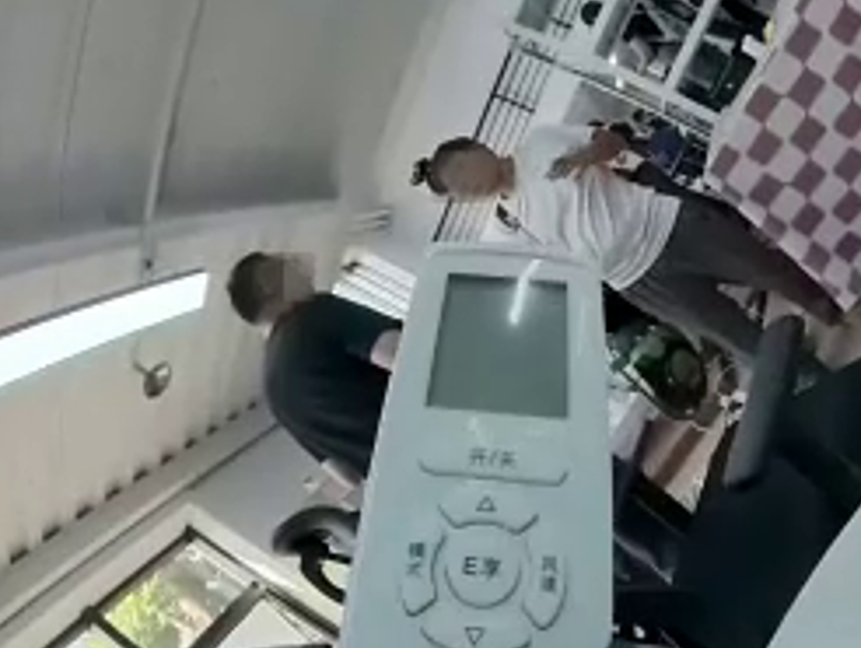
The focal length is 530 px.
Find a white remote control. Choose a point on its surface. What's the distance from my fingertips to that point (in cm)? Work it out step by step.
Where the fingertips would meet: at (438, 639), depth ≈ 10.7 cm
White remote control: at (474, 576), depth ≈ 9.3 cm
Ahead = object depth - fingertip depth = 9.3 - 10.7 = -1.4 cm
Right of the fingertips ≈ 0.7 cm
Down from the fingertips ≈ -1.9 cm
Straight-line distance = sqrt(ahead^2 + right^2 + down^2) = sqrt((-1.4)^2 + 0.7^2 + (-1.9)^2) = 2.5 cm
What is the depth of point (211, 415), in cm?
354.9
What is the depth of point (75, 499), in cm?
260.5
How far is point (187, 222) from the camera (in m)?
2.223
